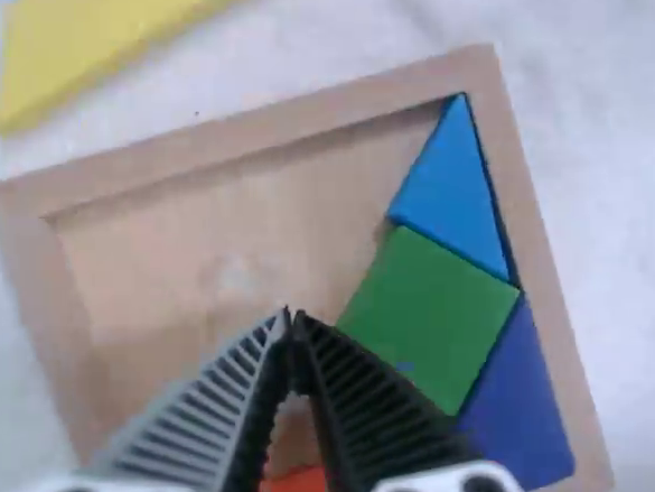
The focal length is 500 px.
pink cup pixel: Not found
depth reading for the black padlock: Black padlock not found
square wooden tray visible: Y
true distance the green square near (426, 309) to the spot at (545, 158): 5.3 cm
